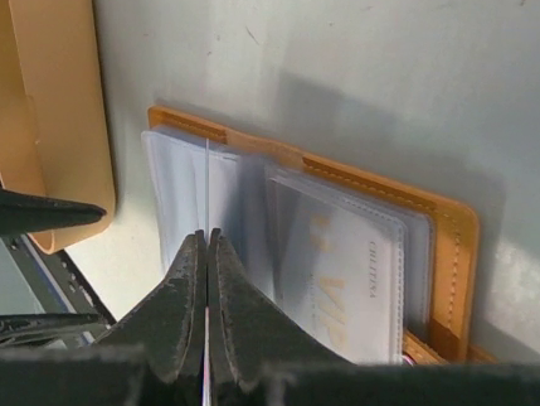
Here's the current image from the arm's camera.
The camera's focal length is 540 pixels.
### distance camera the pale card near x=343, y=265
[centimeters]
~16.3 cm

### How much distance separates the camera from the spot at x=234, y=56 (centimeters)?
~19.0 cm

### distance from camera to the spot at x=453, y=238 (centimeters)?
~13.8 cm

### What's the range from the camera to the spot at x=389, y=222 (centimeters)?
~14.4 cm

